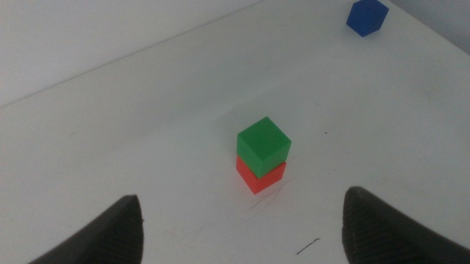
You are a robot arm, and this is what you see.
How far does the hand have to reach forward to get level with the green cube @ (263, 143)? 27.6 cm.
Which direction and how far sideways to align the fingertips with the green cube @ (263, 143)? Right: 3.1 cm.
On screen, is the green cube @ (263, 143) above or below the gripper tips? Above.
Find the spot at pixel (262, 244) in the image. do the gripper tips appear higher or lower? Higher.
